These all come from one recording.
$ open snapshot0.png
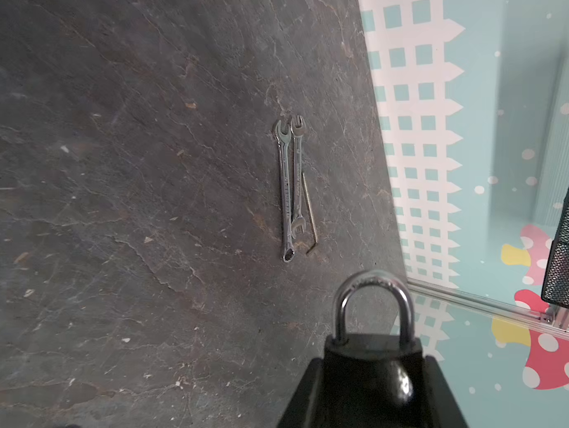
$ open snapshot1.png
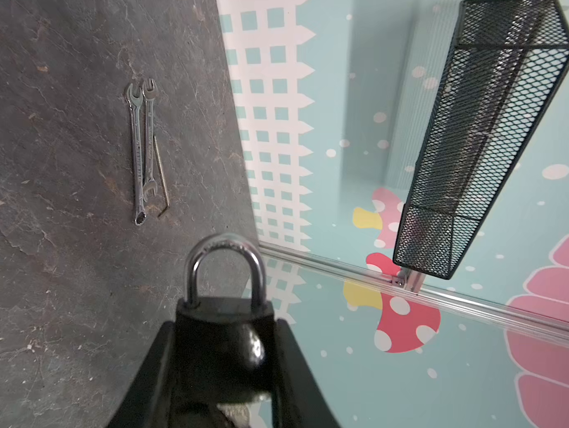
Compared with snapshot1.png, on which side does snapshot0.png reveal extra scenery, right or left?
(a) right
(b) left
(b)
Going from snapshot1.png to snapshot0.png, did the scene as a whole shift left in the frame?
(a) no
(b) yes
(a)
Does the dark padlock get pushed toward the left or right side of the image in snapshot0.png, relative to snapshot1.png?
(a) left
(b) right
(b)
